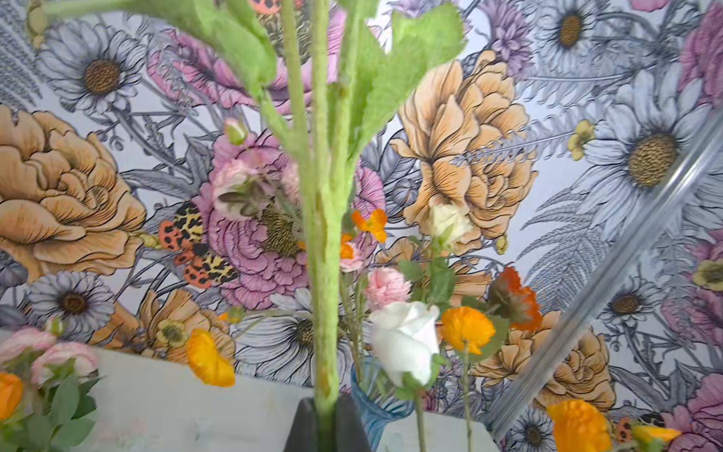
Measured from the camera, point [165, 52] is 45 centimetres away.
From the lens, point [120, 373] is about 53 centimetres away.
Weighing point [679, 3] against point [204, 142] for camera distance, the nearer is point [204, 142].
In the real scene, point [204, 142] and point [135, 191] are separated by 13 centimetres, point to point.
